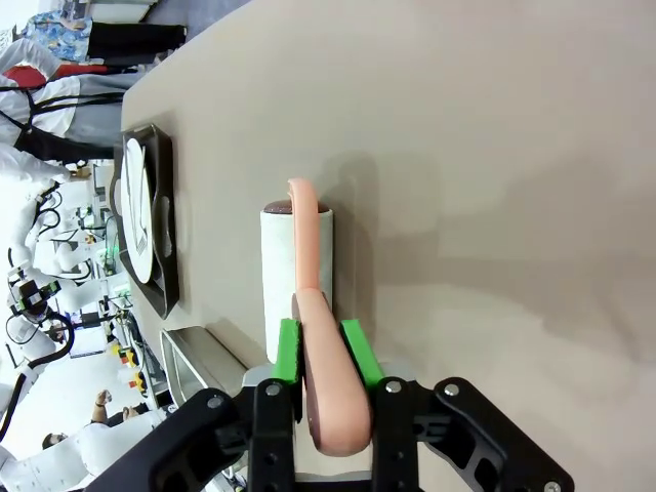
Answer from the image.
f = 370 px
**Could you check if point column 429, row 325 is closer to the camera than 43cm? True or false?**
True.

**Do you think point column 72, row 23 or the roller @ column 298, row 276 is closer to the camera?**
roller @ column 298, row 276

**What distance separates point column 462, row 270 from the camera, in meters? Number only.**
0.174

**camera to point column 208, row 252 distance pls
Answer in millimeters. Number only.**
405

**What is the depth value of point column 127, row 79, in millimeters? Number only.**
1134

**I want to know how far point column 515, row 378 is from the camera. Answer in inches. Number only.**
6.2

